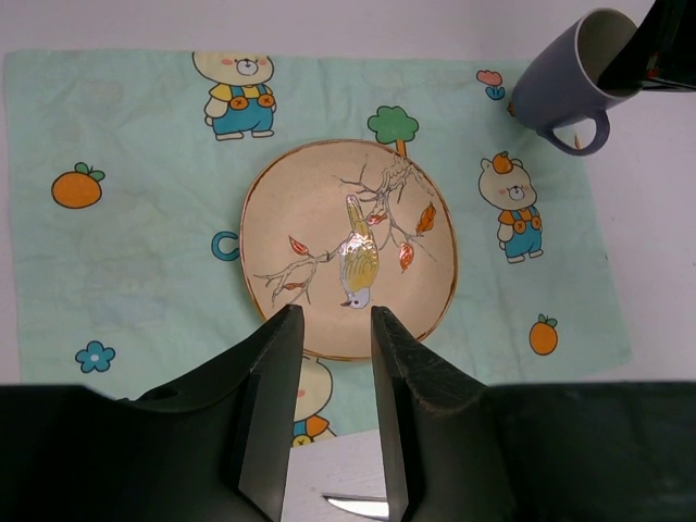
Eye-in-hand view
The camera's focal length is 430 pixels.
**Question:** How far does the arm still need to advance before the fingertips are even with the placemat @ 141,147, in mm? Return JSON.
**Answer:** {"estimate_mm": 224}

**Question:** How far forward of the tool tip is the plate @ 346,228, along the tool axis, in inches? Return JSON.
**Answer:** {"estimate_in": 7.4}

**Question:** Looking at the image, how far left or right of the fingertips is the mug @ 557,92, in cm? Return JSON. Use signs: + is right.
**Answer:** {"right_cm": 19.7}

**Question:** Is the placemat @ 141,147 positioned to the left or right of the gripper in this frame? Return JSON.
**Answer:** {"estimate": "left"}

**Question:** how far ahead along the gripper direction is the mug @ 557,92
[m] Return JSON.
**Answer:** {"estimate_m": 0.287}

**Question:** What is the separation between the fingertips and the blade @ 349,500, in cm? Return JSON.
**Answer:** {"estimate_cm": 27.2}

